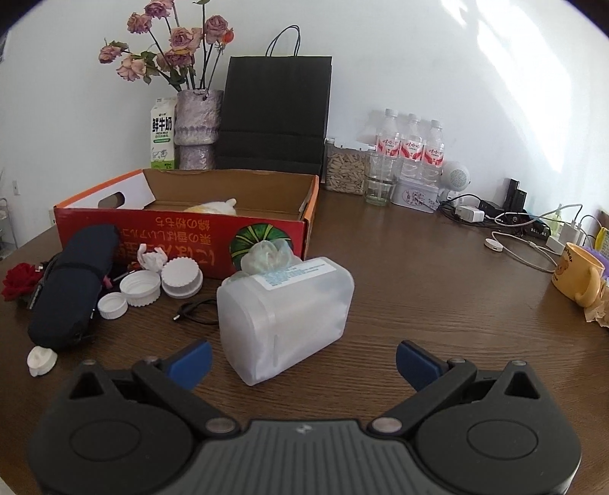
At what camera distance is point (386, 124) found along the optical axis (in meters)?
0.62

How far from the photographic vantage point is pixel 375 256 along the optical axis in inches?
14.53

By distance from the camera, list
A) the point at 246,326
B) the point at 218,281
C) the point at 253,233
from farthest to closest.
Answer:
the point at 218,281, the point at 253,233, the point at 246,326

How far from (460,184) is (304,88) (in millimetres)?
453

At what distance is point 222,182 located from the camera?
450 millimetres

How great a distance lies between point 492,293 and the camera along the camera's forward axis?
1.027 ft

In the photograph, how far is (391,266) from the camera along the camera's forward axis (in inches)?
13.66

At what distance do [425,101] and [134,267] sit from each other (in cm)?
74.9

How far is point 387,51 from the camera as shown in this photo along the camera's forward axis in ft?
1.78

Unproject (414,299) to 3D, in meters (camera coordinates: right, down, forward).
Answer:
(0.117, 0.026, 0.286)

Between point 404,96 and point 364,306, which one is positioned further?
point 404,96

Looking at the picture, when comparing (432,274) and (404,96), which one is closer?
(432,274)

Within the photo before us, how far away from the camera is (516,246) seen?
49.9 cm

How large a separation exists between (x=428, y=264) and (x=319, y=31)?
659mm

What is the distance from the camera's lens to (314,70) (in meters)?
0.51

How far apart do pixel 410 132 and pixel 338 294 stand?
62.4cm

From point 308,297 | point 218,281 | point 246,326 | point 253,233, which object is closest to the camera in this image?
point 246,326

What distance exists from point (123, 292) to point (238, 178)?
29.0cm

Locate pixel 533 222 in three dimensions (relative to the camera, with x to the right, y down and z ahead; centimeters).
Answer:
(66.7, -15.3, 61.3)

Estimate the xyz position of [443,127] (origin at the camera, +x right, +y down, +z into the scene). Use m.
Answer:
(0.372, -0.396, 0.618)

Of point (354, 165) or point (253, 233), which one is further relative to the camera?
point (354, 165)

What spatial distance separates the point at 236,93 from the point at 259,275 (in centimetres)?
59.7

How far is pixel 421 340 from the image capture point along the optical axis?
0.758ft
